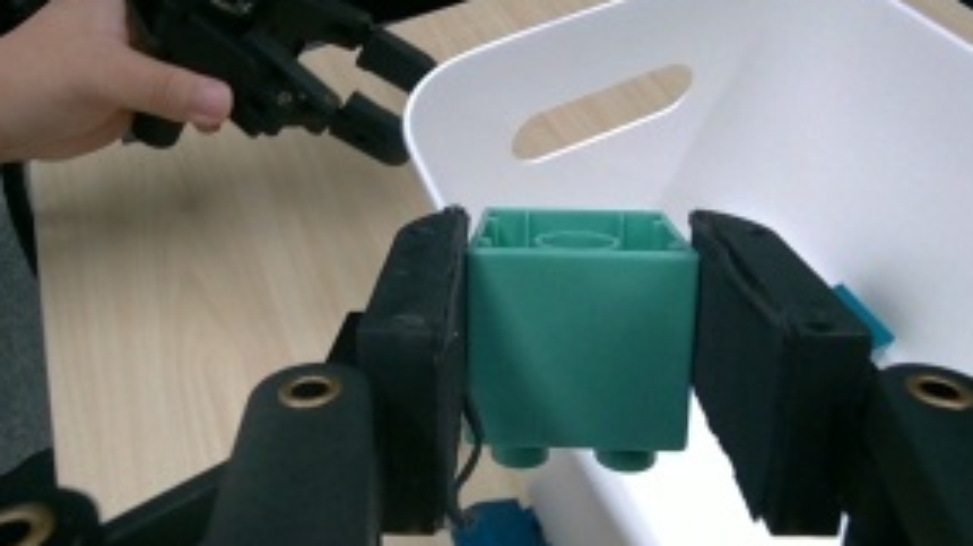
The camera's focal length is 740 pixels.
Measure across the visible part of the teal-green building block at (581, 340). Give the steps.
Real span ≈ 3.5 cm
Edges: (578, 444), (585, 210)
Span in the image = √((585 − 578)² + (444 − 210)²) = 234 px
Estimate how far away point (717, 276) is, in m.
0.089
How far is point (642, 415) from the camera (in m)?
0.098
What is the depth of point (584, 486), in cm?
16.3
